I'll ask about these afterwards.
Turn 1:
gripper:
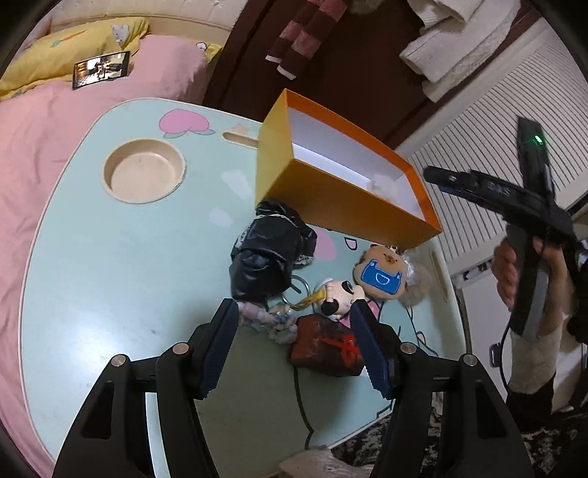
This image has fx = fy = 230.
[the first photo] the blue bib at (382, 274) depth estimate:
21.3 centimeters
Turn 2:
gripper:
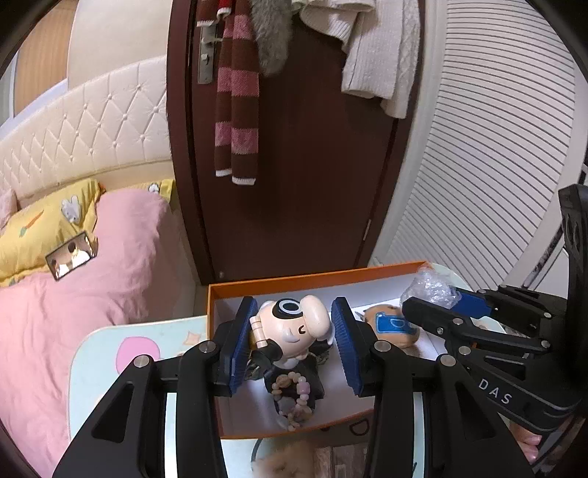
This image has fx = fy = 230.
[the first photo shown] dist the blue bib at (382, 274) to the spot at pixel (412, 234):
9.3 centimeters
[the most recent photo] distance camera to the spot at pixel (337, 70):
51.3 centimeters
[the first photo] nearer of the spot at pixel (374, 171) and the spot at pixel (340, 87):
the spot at pixel (374, 171)
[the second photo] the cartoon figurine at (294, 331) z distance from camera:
9.2 centimeters
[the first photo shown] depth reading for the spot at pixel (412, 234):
26.2 centimeters
